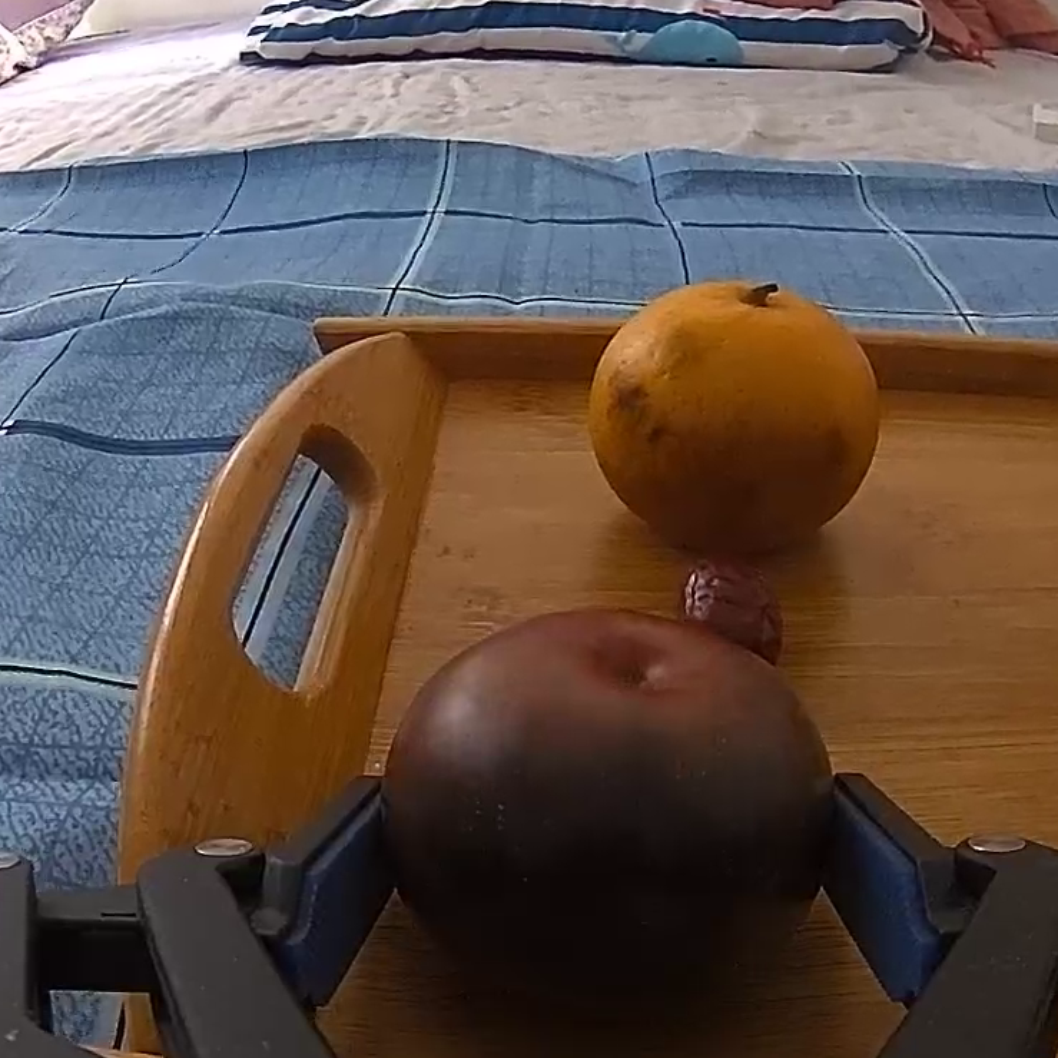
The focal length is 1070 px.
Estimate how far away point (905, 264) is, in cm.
44.2
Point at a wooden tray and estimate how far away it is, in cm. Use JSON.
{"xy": [219, 680], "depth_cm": 16.9}
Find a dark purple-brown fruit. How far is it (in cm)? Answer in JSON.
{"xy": [609, 788], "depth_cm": 12.2}
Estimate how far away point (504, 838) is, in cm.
12.1
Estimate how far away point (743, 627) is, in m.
0.203
